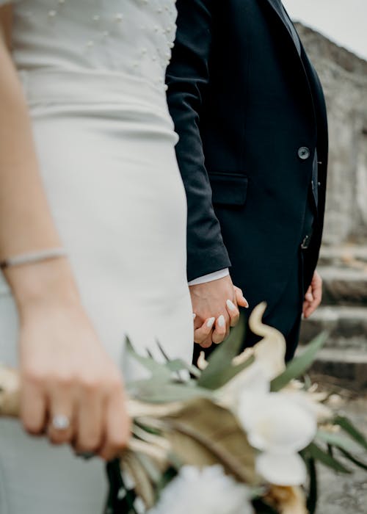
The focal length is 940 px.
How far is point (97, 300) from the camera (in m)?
1.011
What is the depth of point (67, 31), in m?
1.066
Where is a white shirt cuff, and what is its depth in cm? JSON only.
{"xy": [210, 277], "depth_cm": 151.4}
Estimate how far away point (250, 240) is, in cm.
176.0
